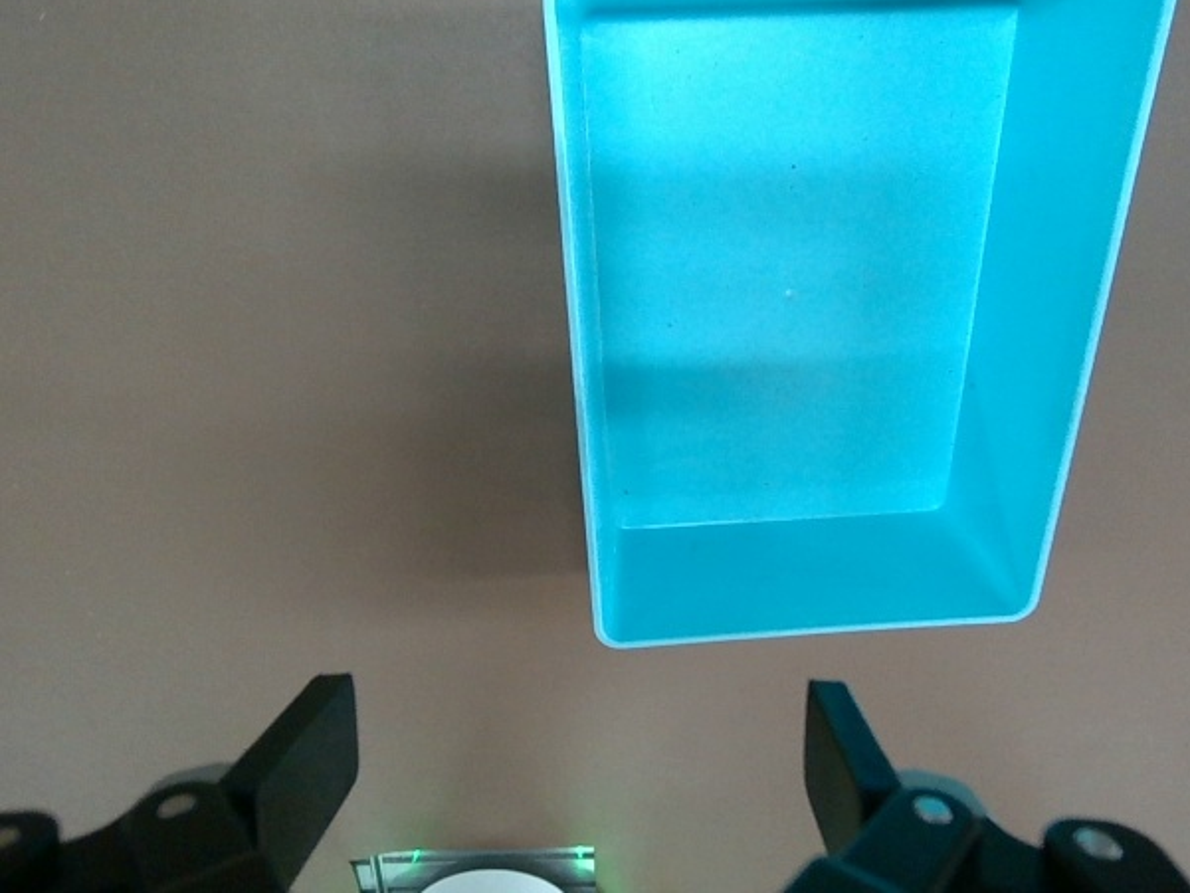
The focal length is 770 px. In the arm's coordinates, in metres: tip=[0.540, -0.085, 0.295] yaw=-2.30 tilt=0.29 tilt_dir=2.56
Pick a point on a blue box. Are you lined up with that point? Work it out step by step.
Blue box: pixel (846, 169)
Where the gripper would land: (588, 379)
Offset right in the picture ≈ 0.141 m
Offset up in the picture ≈ 0.081 m
Picture right, in the arm's axes = (cos(yaw), sin(yaw)) = (cos(-2.30), sin(-2.30)) = (-0.666, -0.746)
Picture up, in the arm's axes = (-sin(yaw), cos(yaw)) = (0.746, -0.666)
Move = offset right × picture right + offset up × picture up = 0.141 × (-0.666, -0.746) + 0.081 × (0.746, -0.666) = (-0.033, -0.159) m
Goal = tip + move = (0.540, -0.085) + (-0.033, -0.159) = (0.507, -0.244) m
Length of the move = √((-0.033)² + (-0.159)²) = 0.162 m
Lined up (within 0.02 m)? 0.162 ≥ 0.02, so no
